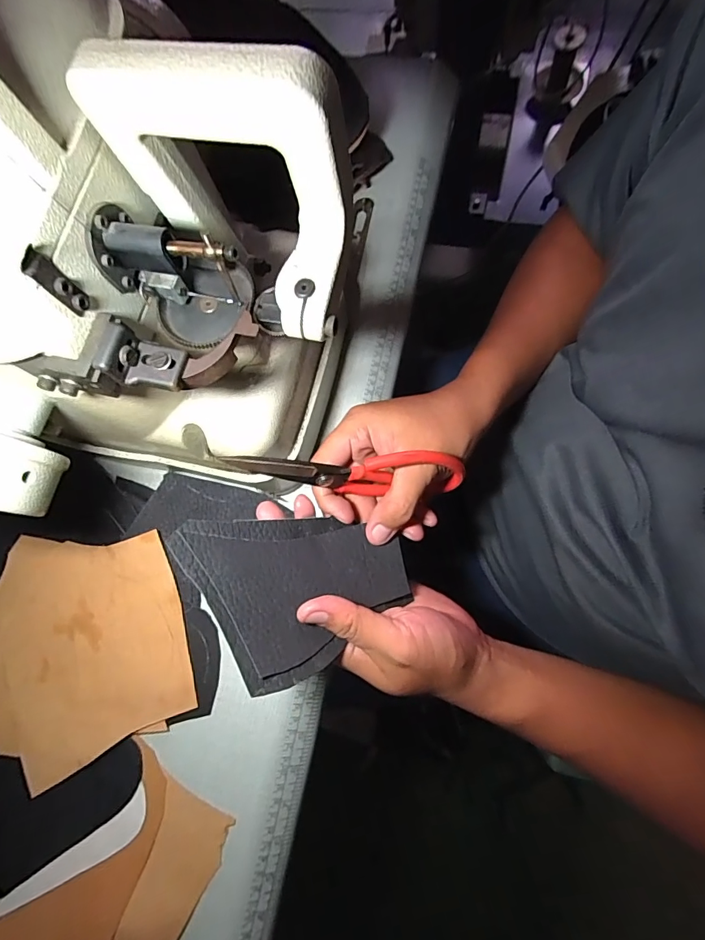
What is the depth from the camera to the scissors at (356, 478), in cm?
30.4
